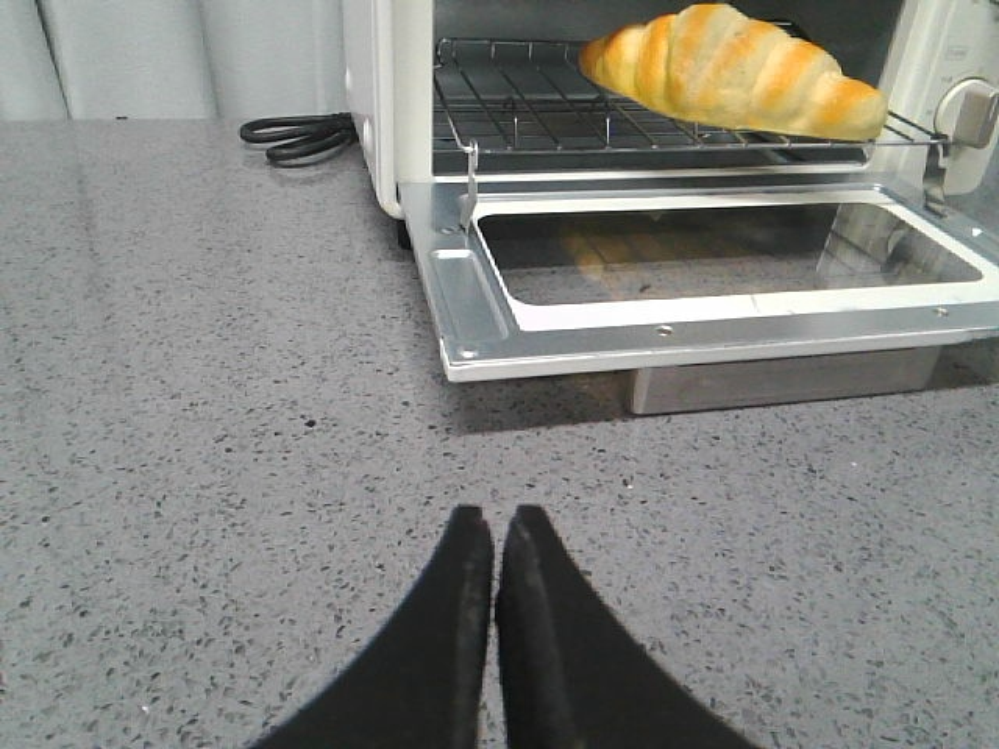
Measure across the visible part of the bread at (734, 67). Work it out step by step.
True span ≈ 14.5 cm
Endpoints: (597, 40), (883, 97)
Span in the image = sqrt((883 - 597)^2 + (97 - 40)^2) = 292 px
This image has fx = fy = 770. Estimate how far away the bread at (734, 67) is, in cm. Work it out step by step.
Distance = focal length * true span / span in the image = 770 * 14.5 / 292 = 38.2 cm
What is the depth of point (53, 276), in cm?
37.8
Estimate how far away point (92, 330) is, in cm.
33.8
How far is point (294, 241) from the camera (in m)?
0.427
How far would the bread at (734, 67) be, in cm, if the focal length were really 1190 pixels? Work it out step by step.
Distance = focal length * true span / span in the image = 1190 * 14.5 / 292 = 59.1 cm
